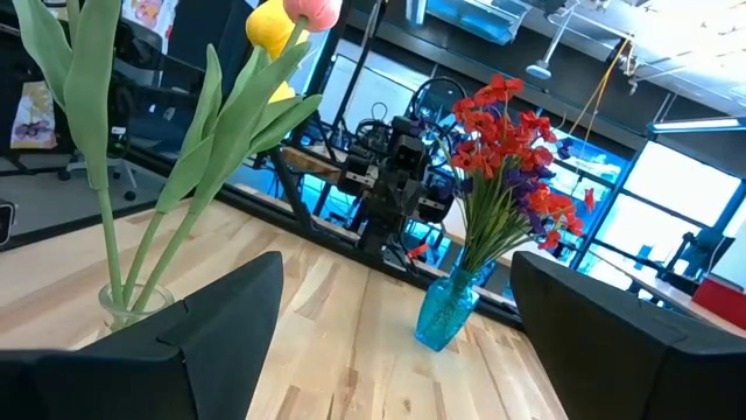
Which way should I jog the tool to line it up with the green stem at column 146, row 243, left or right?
left

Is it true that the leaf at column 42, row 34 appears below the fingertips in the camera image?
no

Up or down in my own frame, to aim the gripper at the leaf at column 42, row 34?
up

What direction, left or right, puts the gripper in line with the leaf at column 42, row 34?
left

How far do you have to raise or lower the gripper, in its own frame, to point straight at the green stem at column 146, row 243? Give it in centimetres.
down: 4.0 cm

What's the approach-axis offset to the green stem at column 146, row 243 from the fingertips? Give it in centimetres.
9.8 cm

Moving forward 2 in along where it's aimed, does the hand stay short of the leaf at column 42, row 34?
yes

